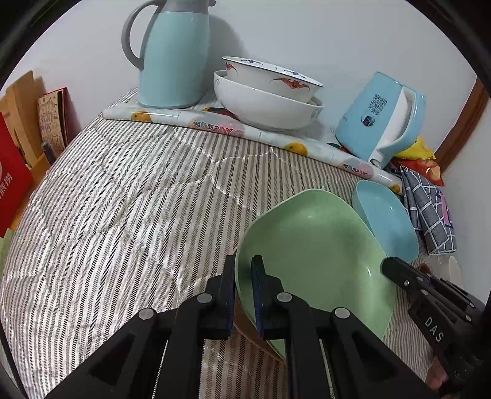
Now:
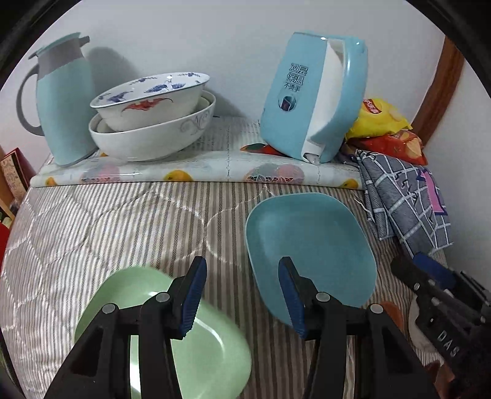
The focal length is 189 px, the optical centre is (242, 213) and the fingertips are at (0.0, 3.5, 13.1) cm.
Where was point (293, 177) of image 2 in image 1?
[368, 173]
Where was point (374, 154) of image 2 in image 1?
[412, 171]
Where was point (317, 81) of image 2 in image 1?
[390, 112]
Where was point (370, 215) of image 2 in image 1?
[407, 211]
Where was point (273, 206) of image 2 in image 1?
[363, 187]
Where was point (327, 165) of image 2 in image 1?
[384, 171]
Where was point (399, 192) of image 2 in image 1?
[427, 197]
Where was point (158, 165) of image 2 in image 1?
[279, 134]
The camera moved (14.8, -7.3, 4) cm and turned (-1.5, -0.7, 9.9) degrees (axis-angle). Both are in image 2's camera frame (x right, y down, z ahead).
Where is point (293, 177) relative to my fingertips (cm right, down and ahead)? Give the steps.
Same point in image 1: (368, 173)
Lens distortion: too large to triangulate
Depth: about 24.0 cm
Right of the camera: about 6.8 cm
Down from the camera: about -4.7 cm
From the fingertips = (right, down, depth) - fingertips = (6.8, -4.7, 24.0) - (0.0, 3.5, 13.1) = (6.8, -8.2, 10.9) cm
Between the fingers? no
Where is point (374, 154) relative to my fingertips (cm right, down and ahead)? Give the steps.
Same point in image 1: (412, 171)
Lens distortion: too large to triangulate
Depth: about 23.3 cm
Right of the camera: about 20.7 cm
Down from the camera: about -9.2 cm
From the fingertips = (right, down, depth) - fingertips = (20.7, -9.2, 23.3) - (0.0, 3.5, 13.1) = (20.7, -12.7, 10.2) cm
Between the fingers? no
